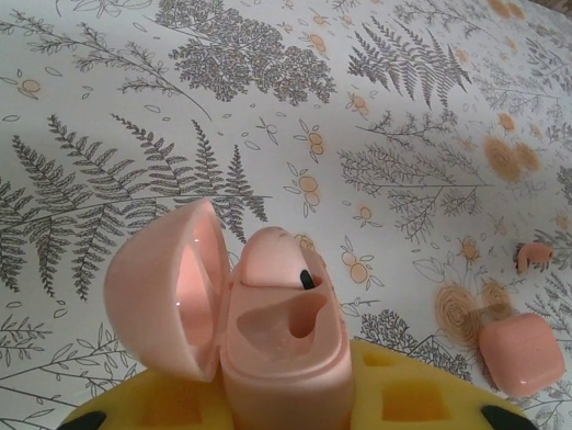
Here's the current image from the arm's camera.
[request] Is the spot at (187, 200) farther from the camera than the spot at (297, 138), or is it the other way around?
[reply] the spot at (297, 138)
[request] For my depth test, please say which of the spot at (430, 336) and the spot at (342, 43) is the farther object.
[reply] the spot at (342, 43)
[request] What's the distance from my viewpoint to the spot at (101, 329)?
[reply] 7.1 inches
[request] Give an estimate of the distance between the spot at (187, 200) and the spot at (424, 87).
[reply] 9.8 inches
